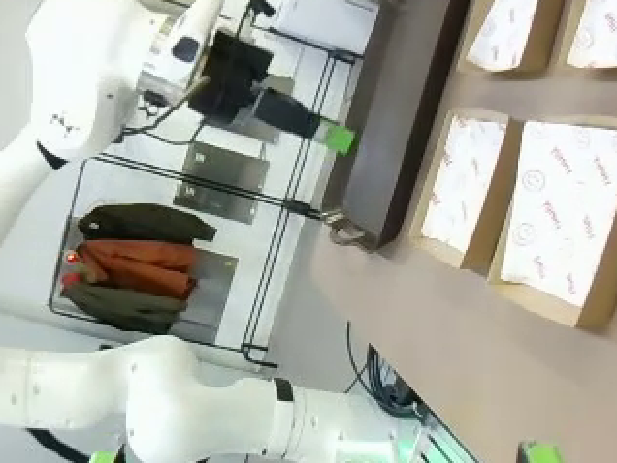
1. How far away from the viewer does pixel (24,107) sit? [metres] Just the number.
3.908
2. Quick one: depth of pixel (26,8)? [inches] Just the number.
151.9
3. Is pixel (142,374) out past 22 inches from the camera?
Yep.
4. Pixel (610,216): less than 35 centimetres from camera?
Nope.
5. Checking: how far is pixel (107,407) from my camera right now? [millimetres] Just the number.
899
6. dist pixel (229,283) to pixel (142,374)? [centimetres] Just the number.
340.2
